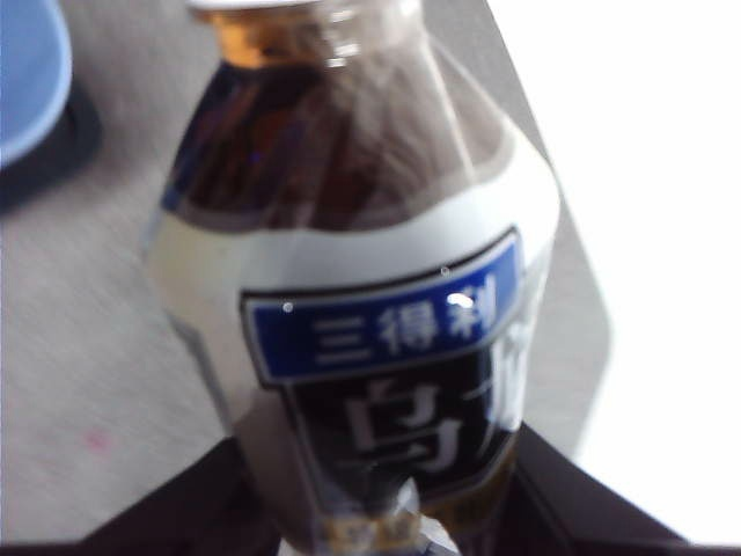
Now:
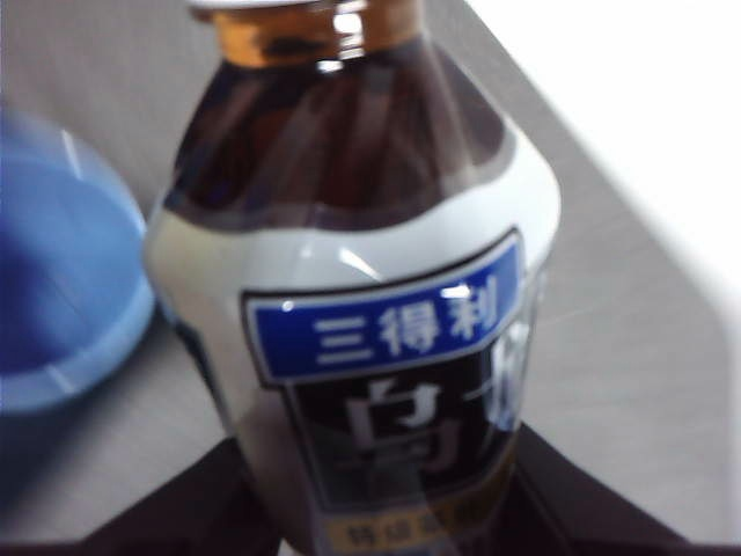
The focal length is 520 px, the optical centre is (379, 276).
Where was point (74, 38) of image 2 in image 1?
out of view
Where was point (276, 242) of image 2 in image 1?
moved
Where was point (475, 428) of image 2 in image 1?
on the gripper
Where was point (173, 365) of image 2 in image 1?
[69, 226]
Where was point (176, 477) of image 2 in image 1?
on the gripper
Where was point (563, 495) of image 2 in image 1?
on the gripper
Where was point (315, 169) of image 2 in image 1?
on the gripper
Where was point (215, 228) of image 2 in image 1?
on the gripper
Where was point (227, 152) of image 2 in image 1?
on the gripper
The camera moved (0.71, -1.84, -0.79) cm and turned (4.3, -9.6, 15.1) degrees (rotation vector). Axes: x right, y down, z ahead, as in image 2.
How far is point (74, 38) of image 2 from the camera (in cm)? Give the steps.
Match in image 1: out of view, so can't triangulate
Depth ≈ 29.6 cm
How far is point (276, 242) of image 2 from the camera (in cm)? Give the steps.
Match in image 1: it moved, so can't triangulate
Depth ≈ 6.3 cm
